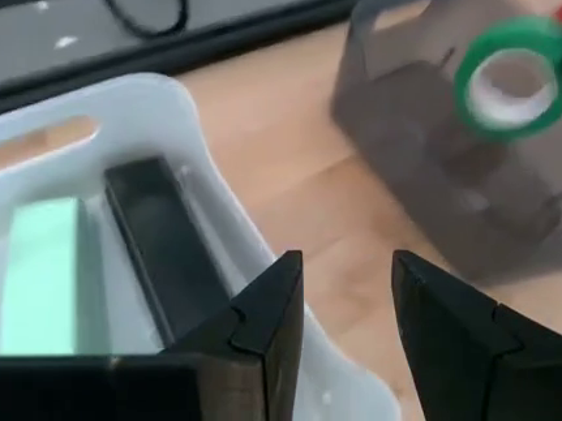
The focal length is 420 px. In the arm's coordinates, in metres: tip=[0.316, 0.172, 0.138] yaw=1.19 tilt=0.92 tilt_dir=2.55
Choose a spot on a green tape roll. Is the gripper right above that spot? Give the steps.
Green tape roll: pixel (533, 38)
Going straight down, the gripper lands at: (255, 357)
Offset right in the image: about 0.107 m
Offset up in the image: about 0.130 m
Image right, in the arm's axes = (cos(yaw), sin(yaw)) = (cos(1.19), sin(1.19)) = (0.372, 0.928)
Image up, in the arm's axes = (-sin(yaw), cos(yaw)) = (-0.928, 0.372)
Move = offset right * image right + offset up * image up = 0.107 * (0.372, 0.928) + 0.130 * (-0.928, 0.372) = (-0.081, 0.148) m
Goal = tip + move = (0.316, 0.172) + (-0.081, 0.148) = (0.235, 0.320) m
Length of the move = sqrt((-0.081)^2 + 0.148^2) = 0.169 m
Lined up (within 0.02 m)? 0.169 >= 0.02, so no
